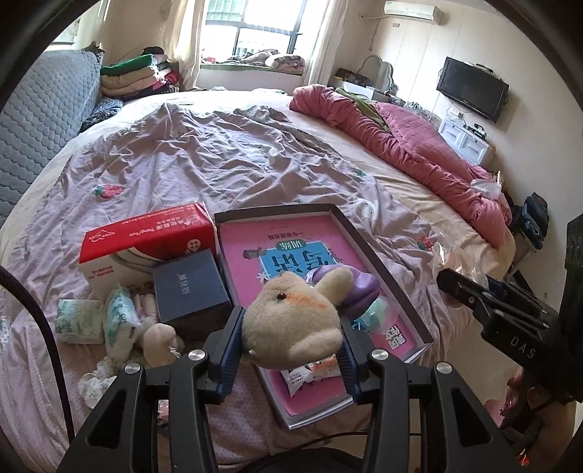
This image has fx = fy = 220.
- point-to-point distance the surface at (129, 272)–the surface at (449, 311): 502 mm.
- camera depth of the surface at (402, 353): 256 mm.
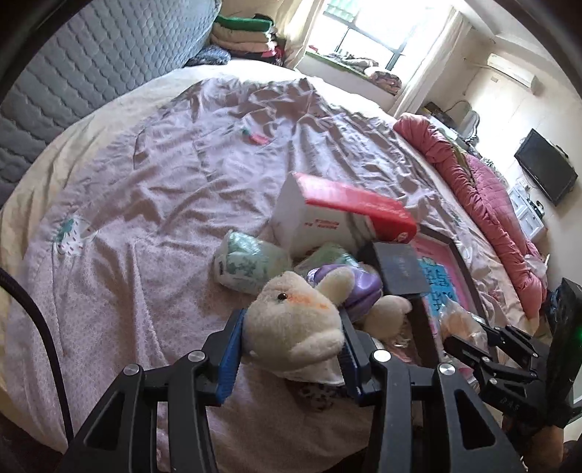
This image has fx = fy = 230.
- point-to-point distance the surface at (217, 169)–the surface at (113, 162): 166 mm.
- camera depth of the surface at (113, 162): 240 mm.
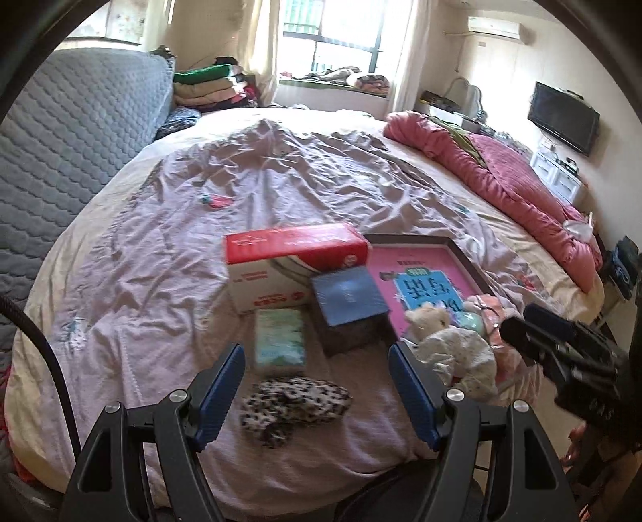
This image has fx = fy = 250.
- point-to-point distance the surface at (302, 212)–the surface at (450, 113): 2888 mm.
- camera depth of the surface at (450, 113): 2082 mm.
